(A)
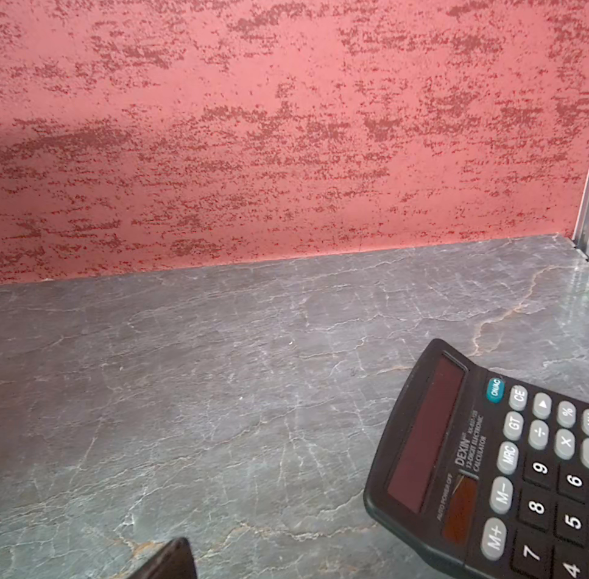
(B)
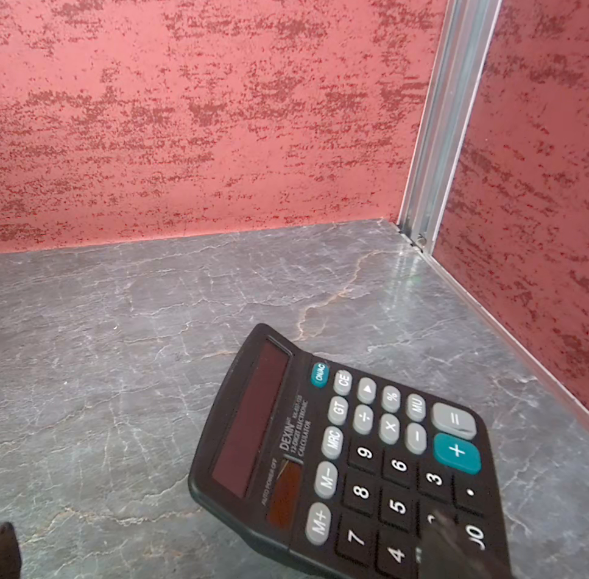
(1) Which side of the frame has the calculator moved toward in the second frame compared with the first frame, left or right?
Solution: Left
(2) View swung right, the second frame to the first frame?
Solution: No
